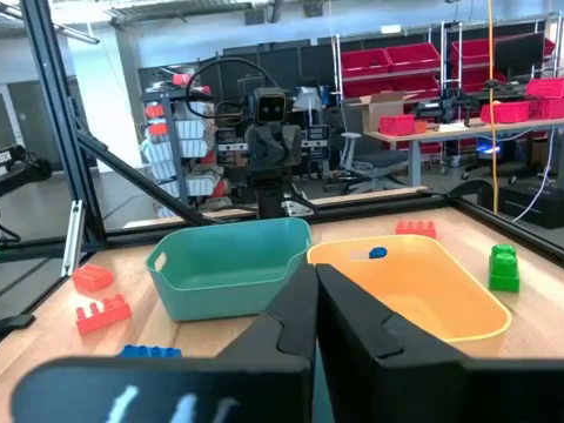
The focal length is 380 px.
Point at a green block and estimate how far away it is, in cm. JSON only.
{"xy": [503, 260], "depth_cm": 43.8}
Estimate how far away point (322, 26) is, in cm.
450.3
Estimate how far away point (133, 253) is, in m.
0.71
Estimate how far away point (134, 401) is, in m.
0.04
